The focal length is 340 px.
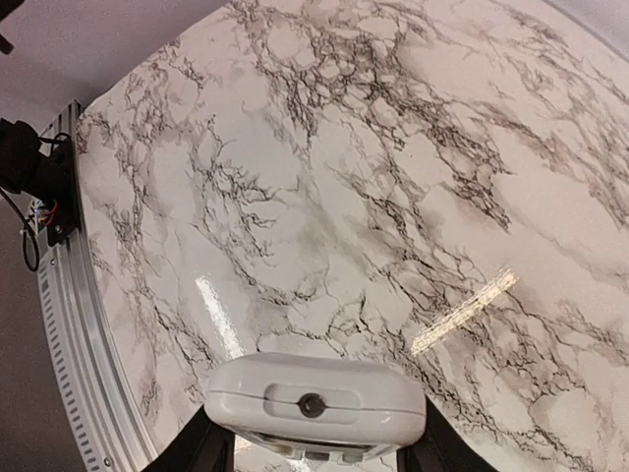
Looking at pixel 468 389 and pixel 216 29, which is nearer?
pixel 468 389

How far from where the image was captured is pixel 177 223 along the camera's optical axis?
1.121ft

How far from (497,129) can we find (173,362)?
382mm

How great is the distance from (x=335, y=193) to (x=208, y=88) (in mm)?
240

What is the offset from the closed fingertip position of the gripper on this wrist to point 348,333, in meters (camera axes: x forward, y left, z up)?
(0.166, -0.031, -0.028)

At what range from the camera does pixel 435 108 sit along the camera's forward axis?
0.31 metres

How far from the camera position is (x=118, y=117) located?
0.45 meters

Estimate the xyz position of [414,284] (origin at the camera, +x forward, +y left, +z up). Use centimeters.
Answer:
(25.9, -8.5, -4.1)

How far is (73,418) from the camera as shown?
11.76 inches

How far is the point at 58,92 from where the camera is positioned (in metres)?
0.50

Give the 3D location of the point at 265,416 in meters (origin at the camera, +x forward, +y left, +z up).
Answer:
(0.059, 0.008, -0.036)

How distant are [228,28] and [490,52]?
14.78 inches

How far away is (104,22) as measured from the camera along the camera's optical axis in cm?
43.5

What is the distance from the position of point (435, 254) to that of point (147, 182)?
12.88 inches

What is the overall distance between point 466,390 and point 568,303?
0.366 ft

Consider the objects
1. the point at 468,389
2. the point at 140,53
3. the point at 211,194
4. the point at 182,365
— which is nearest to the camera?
the point at 468,389

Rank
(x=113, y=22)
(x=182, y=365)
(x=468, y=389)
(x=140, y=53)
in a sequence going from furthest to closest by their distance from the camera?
1. (x=140, y=53)
2. (x=113, y=22)
3. (x=182, y=365)
4. (x=468, y=389)

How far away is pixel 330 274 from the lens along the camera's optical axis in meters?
0.28

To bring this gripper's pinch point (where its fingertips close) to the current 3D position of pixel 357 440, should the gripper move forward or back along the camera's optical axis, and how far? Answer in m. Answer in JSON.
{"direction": "back", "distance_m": 0.037}

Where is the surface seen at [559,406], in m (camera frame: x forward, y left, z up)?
(0.191, -0.199, -0.136)

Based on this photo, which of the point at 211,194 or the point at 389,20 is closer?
the point at 211,194

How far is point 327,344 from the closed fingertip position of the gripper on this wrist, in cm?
17.2

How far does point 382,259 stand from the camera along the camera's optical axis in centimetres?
27.3

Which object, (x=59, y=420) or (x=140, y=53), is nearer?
(x=59, y=420)

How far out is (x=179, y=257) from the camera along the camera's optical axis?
32.6 centimetres

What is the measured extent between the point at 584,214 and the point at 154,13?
2.207ft

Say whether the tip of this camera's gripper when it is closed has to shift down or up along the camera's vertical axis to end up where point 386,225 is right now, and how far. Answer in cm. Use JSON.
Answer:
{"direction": "up", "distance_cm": 5.8}
